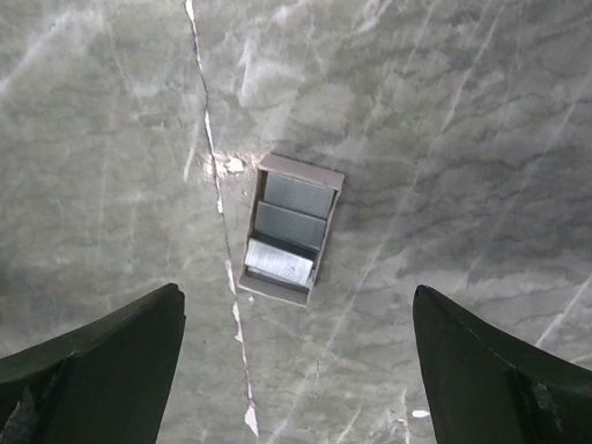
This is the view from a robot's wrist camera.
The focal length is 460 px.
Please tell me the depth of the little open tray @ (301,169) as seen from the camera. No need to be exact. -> Roughly 164 mm
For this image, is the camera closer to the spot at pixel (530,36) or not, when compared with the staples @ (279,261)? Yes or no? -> Yes
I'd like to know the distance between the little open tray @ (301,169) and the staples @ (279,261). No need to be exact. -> Roughly 38 mm
